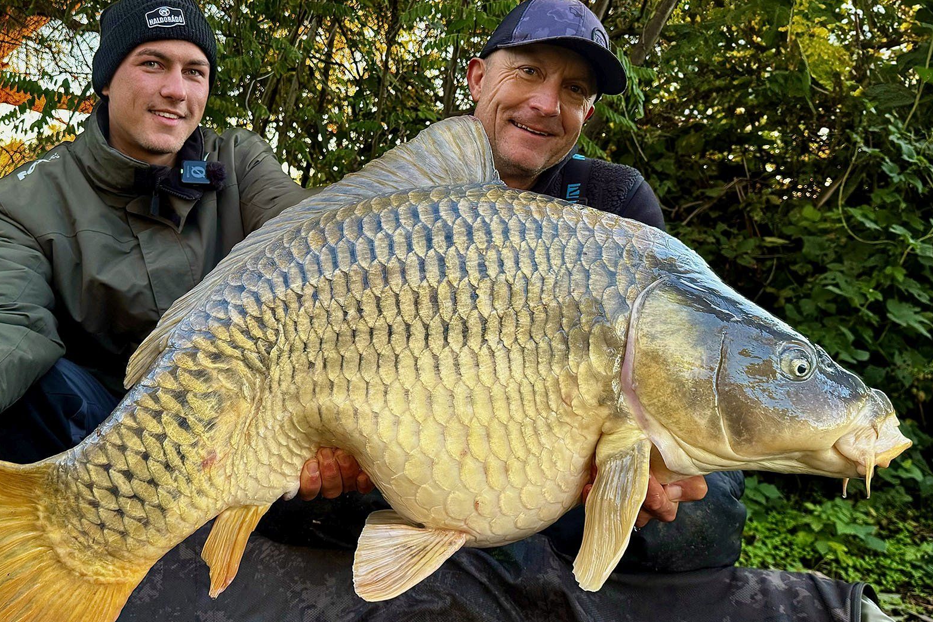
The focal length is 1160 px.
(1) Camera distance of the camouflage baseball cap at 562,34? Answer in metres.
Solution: around 1.649 metres
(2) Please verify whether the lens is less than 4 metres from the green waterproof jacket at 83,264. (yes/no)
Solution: yes
